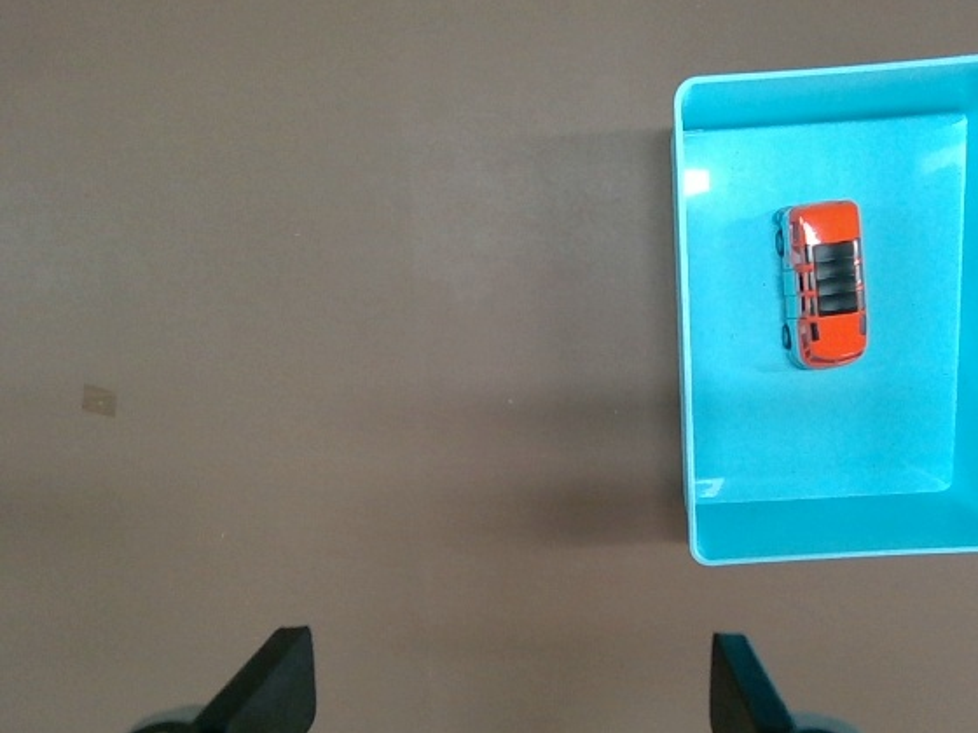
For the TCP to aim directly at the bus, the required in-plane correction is twenty centimetres right and eleven centimetres up.
